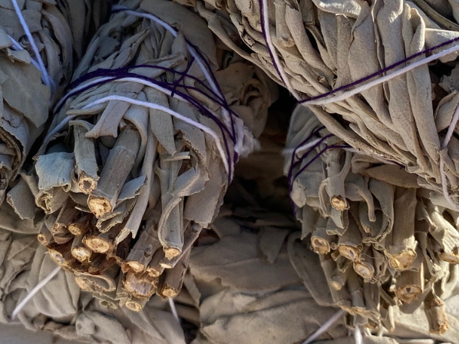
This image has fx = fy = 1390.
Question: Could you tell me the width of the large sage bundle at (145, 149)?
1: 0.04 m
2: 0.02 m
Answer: 1

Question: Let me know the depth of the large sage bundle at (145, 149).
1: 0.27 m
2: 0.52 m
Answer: 1

